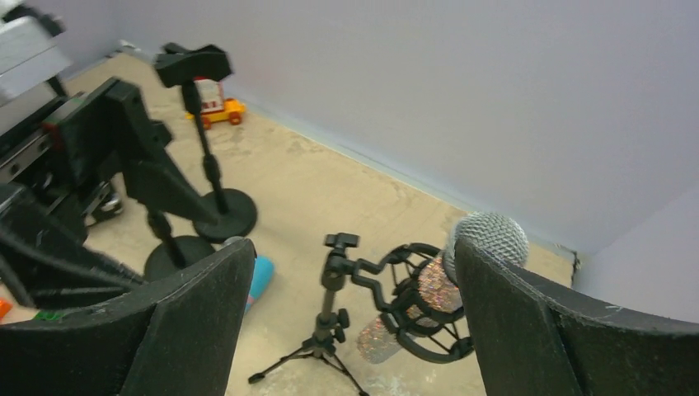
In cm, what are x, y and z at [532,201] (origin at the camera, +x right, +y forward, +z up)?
(33.2, 66.9, 0.2)

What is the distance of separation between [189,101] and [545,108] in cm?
50.0

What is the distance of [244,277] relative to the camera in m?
0.134

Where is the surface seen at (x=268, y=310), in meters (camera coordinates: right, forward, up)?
(-0.133, 0.542, -0.163)

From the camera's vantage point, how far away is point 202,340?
0.098 m

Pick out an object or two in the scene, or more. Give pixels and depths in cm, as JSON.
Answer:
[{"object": "tripod stand", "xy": [333, 323], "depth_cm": 37.9}, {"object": "mic", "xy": [438, 283], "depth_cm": 24.7}]

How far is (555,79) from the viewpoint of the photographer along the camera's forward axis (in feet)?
1.664

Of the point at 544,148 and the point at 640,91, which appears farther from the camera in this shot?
the point at 544,148

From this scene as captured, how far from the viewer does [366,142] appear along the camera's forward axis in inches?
29.72

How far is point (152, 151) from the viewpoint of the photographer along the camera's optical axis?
25.5 centimetres

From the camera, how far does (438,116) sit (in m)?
0.636

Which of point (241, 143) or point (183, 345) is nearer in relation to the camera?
point (183, 345)

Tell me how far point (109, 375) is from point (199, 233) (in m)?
0.577

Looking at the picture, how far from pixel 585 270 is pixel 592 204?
14.3cm

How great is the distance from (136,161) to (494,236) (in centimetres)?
25.4

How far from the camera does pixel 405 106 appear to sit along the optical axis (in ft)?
2.143

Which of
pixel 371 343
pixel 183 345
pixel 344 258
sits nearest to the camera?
pixel 183 345

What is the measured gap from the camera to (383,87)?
2.114 feet
